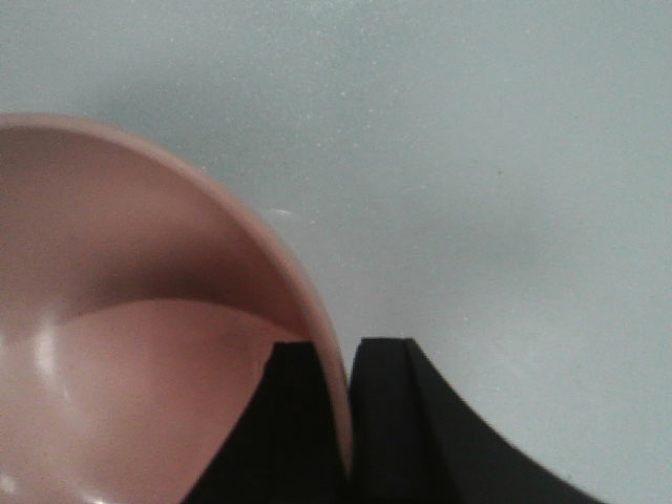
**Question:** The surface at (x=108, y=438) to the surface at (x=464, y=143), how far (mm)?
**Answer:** roughly 156 mm

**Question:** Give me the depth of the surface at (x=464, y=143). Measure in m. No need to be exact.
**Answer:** roughly 0.19 m

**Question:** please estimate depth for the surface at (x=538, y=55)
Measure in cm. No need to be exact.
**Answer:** roughly 19 cm

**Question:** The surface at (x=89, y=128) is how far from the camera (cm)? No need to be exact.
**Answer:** roughly 21 cm

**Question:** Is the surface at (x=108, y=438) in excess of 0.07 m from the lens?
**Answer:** yes

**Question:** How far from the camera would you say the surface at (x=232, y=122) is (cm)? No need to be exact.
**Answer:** roughly 20 cm

